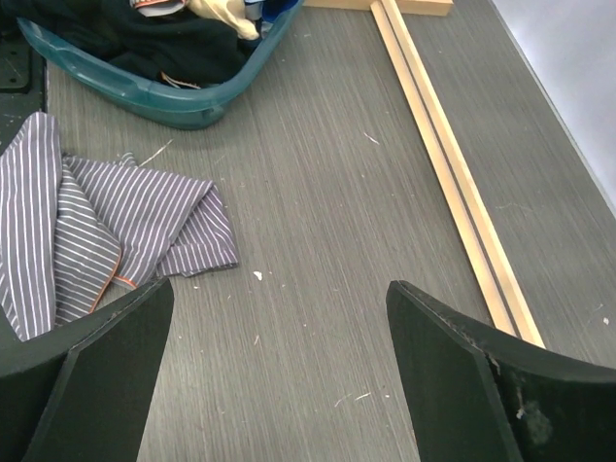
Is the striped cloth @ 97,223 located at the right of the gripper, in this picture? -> No.
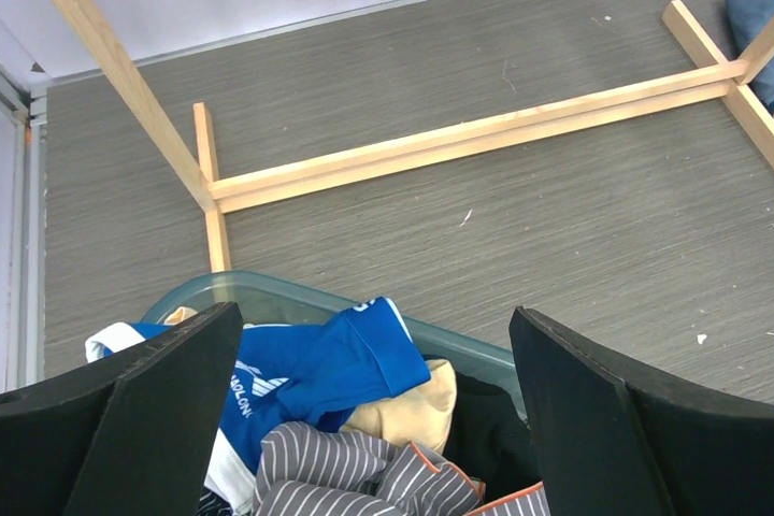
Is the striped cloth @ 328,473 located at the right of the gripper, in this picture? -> No.
